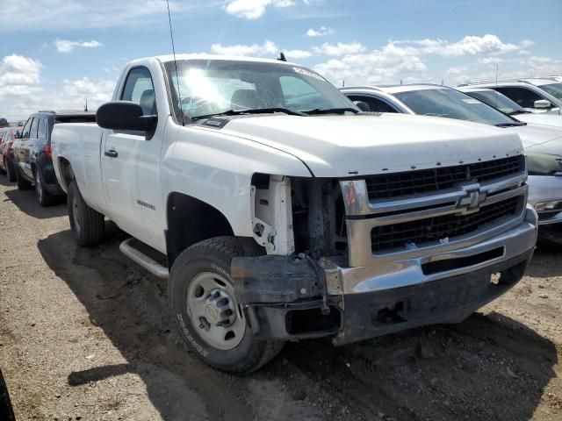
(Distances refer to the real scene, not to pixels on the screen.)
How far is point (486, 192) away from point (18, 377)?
10.3ft

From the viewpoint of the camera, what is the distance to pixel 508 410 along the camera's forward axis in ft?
8.74

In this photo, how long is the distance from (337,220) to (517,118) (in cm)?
602

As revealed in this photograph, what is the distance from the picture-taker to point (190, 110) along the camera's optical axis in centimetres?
355

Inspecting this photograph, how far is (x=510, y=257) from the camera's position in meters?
2.96

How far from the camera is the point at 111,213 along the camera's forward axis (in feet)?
15.4

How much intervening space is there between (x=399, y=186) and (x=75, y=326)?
286 centimetres

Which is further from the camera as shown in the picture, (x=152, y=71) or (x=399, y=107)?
(x=399, y=107)

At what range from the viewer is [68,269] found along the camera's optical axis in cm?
538

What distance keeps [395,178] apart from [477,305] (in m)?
0.97

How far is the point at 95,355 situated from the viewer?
344cm

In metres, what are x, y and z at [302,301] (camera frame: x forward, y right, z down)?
(2.45, 0.11, 0.45)

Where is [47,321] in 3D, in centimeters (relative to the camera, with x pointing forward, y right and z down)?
(404, -192, 92)

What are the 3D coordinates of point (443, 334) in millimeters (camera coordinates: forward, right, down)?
(3469, 1148, 880)

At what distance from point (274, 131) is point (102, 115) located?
142 cm

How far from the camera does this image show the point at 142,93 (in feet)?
13.8

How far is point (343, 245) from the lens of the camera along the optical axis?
2607 millimetres

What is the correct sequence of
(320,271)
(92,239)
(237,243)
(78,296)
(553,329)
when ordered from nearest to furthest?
(320,271)
(237,243)
(553,329)
(78,296)
(92,239)

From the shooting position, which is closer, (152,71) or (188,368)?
(188,368)

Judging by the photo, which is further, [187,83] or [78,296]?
[78,296]

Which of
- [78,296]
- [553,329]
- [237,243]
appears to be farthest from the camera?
[78,296]

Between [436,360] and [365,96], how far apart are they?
4.51m

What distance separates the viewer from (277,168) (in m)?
2.49
